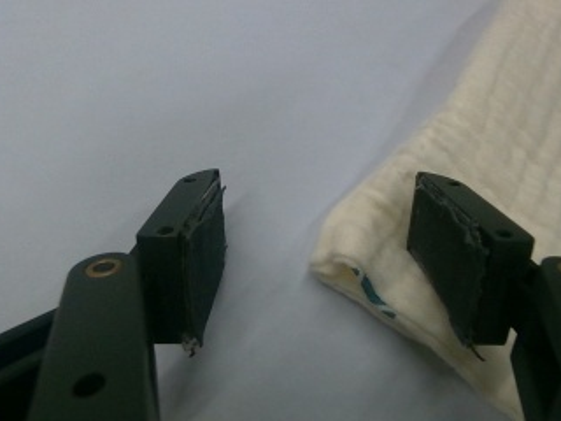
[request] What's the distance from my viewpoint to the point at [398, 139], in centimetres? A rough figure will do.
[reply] about 13 centimetres
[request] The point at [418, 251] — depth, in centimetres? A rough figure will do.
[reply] about 9 centimetres
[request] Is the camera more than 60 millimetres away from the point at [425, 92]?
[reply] yes
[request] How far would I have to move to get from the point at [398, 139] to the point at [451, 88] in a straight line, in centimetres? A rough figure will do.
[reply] about 3 centimetres
